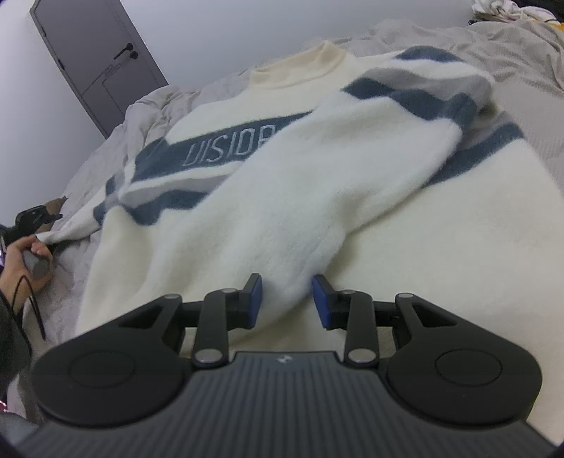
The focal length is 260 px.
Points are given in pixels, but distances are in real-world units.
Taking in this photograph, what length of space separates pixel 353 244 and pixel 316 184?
1.80 inches

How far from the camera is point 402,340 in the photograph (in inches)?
2.72

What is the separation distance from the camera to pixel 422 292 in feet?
0.44

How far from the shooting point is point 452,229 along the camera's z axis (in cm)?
15.0

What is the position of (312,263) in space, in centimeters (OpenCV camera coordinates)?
(1.3, 2.3, 14.1)

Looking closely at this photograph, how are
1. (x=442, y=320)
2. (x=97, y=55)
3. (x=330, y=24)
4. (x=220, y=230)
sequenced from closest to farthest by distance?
(x=442, y=320), (x=220, y=230), (x=330, y=24), (x=97, y=55)

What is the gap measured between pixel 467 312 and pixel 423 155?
12.3 centimetres

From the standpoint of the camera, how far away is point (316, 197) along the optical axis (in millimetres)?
161

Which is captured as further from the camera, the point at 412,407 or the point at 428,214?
the point at 428,214

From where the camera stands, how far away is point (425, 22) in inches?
27.42

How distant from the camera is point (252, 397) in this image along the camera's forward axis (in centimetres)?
4.4

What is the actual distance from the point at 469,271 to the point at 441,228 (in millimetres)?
37

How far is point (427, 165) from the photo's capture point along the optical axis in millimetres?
176

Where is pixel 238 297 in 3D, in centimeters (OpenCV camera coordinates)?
(-1.9, 3.0, 9.7)

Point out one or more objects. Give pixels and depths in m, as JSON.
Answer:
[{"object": "fluffy cream sweater", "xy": [352, 211], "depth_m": 0.162}, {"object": "grey door", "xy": [99, 60], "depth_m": 1.067}]

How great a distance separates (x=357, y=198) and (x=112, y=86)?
5.816ft

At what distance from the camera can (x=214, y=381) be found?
0.156 ft

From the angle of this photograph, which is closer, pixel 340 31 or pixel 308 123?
pixel 308 123
